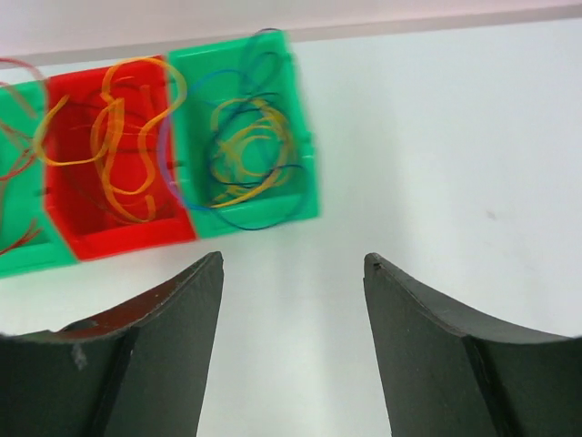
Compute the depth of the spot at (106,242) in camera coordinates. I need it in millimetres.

337 mm

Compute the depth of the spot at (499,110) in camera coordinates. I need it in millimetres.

397 mm

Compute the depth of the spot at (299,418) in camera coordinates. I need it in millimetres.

320 mm

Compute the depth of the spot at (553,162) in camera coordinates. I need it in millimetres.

376 mm

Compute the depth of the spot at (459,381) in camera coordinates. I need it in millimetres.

63 mm

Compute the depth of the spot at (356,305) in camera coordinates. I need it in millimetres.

345 mm

